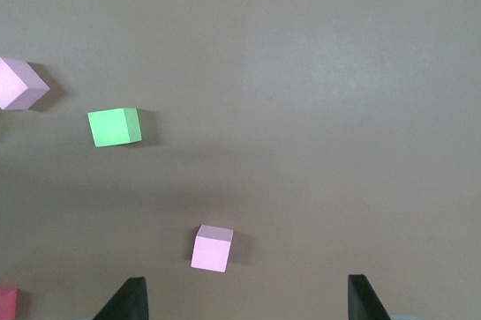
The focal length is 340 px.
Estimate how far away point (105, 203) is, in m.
0.65
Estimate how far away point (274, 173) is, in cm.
64.3
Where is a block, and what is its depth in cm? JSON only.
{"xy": [15, 86], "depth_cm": 55.2}
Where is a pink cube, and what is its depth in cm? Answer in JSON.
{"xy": [213, 241], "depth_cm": 60.2}
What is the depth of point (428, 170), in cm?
64.3
